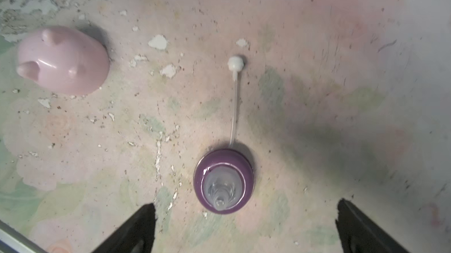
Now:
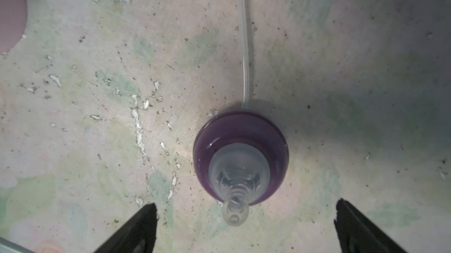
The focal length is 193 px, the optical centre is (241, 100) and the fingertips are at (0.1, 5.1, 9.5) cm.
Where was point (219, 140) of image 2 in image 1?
[213, 163]
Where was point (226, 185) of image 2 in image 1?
[214, 193]
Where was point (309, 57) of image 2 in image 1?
[270, 121]
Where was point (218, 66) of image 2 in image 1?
[217, 120]
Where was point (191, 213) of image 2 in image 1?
[182, 223]
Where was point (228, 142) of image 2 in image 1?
[219, 165]
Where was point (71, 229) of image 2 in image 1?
[85, 230]
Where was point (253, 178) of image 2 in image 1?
[232, 192]
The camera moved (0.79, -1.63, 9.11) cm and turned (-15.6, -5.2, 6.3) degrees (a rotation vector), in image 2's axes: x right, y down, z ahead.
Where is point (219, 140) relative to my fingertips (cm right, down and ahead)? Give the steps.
In image 1: (213, 163)
Lens distortion: small, but non-square pixels can throw off triangulation
Estimated depth ≈ 12.2 cm
Right of the camera ≈ -1.4 cm
Down from the camera ≈ 2.3 cm
Offset = (right, down, depth) - fingertips = (-1.4, 2.3, 12.2) - (0.1, 5.1, 9.5) = (-1.5, -2.8, 2.7) cm
Between the fingers? no
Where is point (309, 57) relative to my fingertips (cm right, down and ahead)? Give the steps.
In image 1: (270, 121)
Lens distortion: small
With the camera's turn undone = (270, 121) rotated by (15.6, 5.2, -6.3) degrees = (288, 64)
Parallax in x = 288 - 309 = -21 px
Pixels from centre = 288 - 241 = 47 px
Depth = (focal length · move right - pixels from centre · move ahead) / parallax = (193 · 0.79 - 47 · 9.11) / (-21) = (152.47 - 428.17) / (-21) = -275.7 / (-21) = 13.1 cm
Right of the camera ≈ 4.6 cm
Down from the camera ≈ -2.7 cm
Offset = (right, down, depth) - fingertips = (4.6, -2.7, 13.1) - (0.1, 5.1, 9.5) = (4.5, -7.8, 3.6) cm
Between the fingers? no
